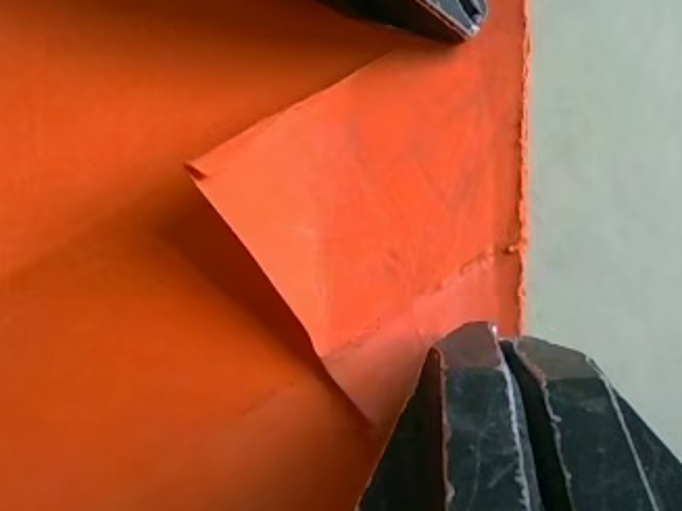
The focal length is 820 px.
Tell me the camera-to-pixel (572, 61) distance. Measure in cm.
Around 12.8 centimetres

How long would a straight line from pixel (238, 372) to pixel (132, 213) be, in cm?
Around 2.9 centimetres

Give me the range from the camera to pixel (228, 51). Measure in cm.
Around 13.2 centimetres

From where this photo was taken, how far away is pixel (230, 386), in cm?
Around 10.4 centimetres

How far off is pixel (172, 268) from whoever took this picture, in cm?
Around 11.3 centimetres

